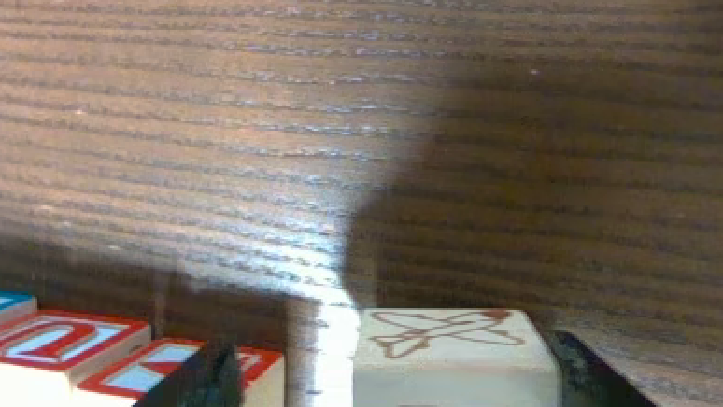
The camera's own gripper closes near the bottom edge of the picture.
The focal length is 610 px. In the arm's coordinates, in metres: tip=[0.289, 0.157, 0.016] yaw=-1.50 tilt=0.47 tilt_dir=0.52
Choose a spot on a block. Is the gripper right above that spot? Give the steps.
Block: at (454, 366)
Where the gripper would land: (379, 387)
Error right in the picture ≈ 0.013 m
Error up in the picture ≈ 0.007 m
Picture right, in the arm's axes = (cos(yaw), sin(yaw)) = (cos(-1.50), sin(-1.50)) = (0.071, -0.997)
Picture up, in the arm's axes = (-sin(yaw), cos(yaw)) = (0.997, 0.071)
Move = error right * picture right + error up * picture up = 0.013 * (0.071, -0.997) + 0.007 * (0.997, 0.071) = (0.008, -0.012) m
New position = tip + move = (0.289, 0.157) + (0.008, -0.012) = (0.297, 0.145) m
Distance to move = sqrt(0.008^2 + (-0.012)^2) = 0.014 m
Lined up (within 0.02 m)? 0.014 < 0.02, so yes
